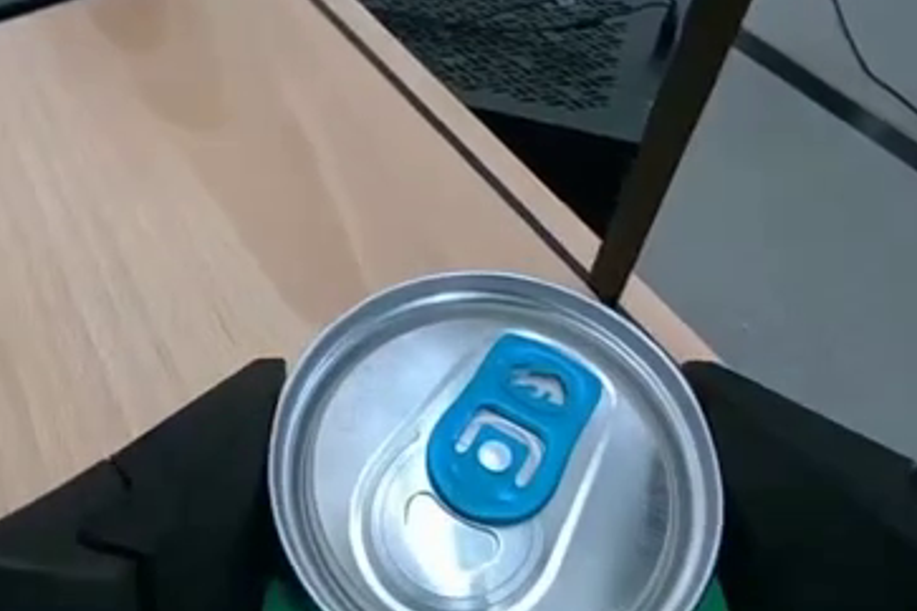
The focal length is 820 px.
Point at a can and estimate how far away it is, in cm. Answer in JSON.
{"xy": [496, 496], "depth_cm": 8.9}
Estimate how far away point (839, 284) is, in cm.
137.2
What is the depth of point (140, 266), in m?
0.224
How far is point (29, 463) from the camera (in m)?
0.186
